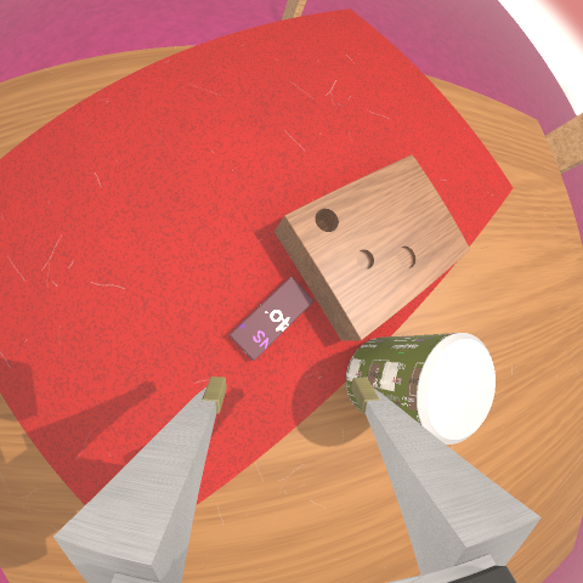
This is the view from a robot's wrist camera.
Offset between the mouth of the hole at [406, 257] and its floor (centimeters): 0.4 cm
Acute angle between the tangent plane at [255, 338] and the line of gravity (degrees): 90 deg
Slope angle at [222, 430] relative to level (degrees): 0 deg
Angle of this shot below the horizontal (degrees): 72 deg
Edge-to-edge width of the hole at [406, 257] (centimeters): 2.0 cm
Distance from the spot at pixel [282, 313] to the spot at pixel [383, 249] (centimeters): 9.9 cm
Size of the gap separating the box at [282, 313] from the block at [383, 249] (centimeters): 0.6 cm
